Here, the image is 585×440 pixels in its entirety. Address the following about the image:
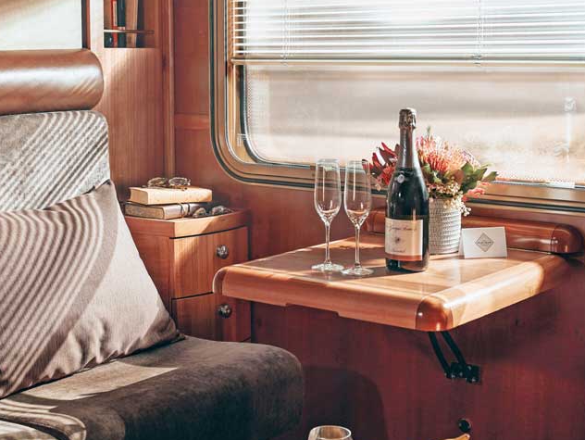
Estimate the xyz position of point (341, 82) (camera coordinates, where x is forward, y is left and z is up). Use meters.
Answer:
(3.55, -0.16, 0.46)

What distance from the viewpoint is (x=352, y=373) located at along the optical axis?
3.54m

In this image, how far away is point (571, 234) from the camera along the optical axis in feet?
9.90

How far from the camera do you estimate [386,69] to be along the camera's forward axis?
3427 millimetres

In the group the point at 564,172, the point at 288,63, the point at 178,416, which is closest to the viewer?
the point at 178,416

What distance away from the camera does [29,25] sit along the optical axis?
11.2 feet

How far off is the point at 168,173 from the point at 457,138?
1180 mm

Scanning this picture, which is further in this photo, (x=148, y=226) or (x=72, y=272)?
(x=148, y=226)

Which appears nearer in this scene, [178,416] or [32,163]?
[178,416]

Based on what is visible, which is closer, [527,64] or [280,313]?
[527,64]

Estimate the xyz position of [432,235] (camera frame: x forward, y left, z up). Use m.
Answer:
(2.98, -0.39, -0.04)

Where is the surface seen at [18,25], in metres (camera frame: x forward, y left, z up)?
(3.37, 0.90, 0.64)

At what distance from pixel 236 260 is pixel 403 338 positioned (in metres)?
0.66

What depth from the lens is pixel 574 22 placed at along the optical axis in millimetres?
3036

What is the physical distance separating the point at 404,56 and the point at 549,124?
1.72ft

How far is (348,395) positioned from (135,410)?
1171mm

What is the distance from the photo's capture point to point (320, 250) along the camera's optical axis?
3.17 metres

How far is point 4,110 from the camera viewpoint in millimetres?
3168

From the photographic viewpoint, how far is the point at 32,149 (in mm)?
3184

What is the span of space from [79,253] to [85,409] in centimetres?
53

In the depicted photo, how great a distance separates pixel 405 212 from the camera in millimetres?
2820

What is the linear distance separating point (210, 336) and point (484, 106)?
3.93ft

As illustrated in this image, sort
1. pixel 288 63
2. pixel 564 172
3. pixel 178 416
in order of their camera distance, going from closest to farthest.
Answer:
pixel 178 416, pixel 564 172, pixel 288 63
